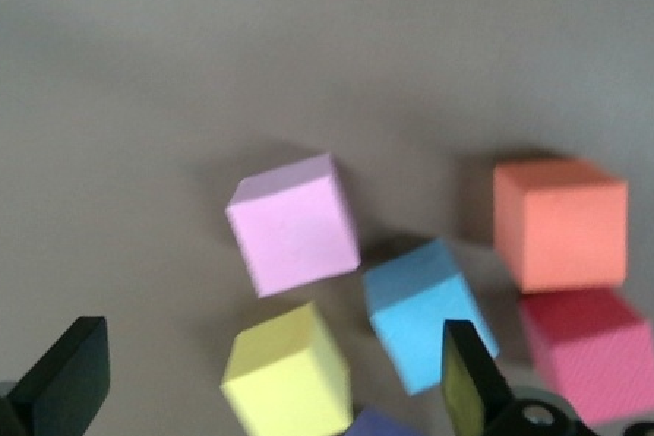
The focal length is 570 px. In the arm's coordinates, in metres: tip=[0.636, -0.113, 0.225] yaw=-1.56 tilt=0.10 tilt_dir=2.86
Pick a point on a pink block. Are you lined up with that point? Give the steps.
Pink block: at (287, 211)
Spot straight below the gripper: (300, 191)
Gap right in the image ≈ -0.007 m
Gap up in the image ≈ -0.012 m
Image right, in the arm's axes = (cos(yaw), sin(yaw)) = (cos(-1.56), sin(-1.56)) = (0.011, -1.000)
Image up, in the arm's axes = (-sin(yaw), cos(yaw)) = (1.000, 0.011)
Move = gap right * image right + gap up * image up = -0.007 * (0.011, -1.000) + (-0.012) * (1.000, 0.011) = (-0.012, 0.007) m
Goal = tip + move = (0.636, -0.113) + (-0.012, 0.007) = (0.624, -0.106) m
Distance to move = sqrt((-0.012)^2 + 0.007^2) = 0.014 m
Lined up (within 0.02 m)? 0.014 < 0.02, so yes
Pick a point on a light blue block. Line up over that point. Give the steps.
Light blue block: at (417, 291)
Spot straight below the gripper: (300, 191)
Gap right in the image ≈ 0.070 m
Gap up in the image ≈ -0.066 m
Image right, in the arm's axes = (cos(yaw), sin(yaw)) = (cos(-1.56), sin(-1.56)) = (0.011, -1.000)
Image up, in the arm's axes = (-sin(yaw), cos(yaw)) = (1.000, 0.011)
Move = gap right * image right + gap up * image up = 0.070 * (0.011, -1.000) + (-0.066) * (1.000, 0.011) = (-0.065, -0.071) m
Goal = tip + move = (0.636, -0.113) + (-0.065, -0.071) = (0.571, -0.184) m
Distance to move = sqrt((-0.065)^2 + (-0.071)^2) = 0.096 m
Lined up to begin with (within 0.02 m)? 0.096 >= 0.02, so no
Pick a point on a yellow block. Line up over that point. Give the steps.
Yellow block: at (284, 385)
Spot straight below the gripper: (300, 191)
Gap right in the image ≈ -0.013 m
Gap up in the image ≈ -0.127 m
Image right, in the arm's axes = (cos(yaw), sin(yaw)) = (cos(-1.56), sin(-1.56)) = (0.011, -1.000)
Image up, in the arm's axes = (-sin(yaw), cos(yaw)) = (1.000, 0.011)
Move = gap right * image right + gap up * image up = -0.013 * (0.011, -1.000) + (-0.127) * (1.000, 0.011) = (-0.127, 0.012) m
Goal = tip + move = (0.636, -0.113) + (-0.127, 0.012) = (0.509, -0.101) m
Distance to move = sqrt((-0.127)^2 + 0.012^2) = 0.128 m
Lined up to begin with (within 0.02 m)? 0.128 >= 0.02, so no
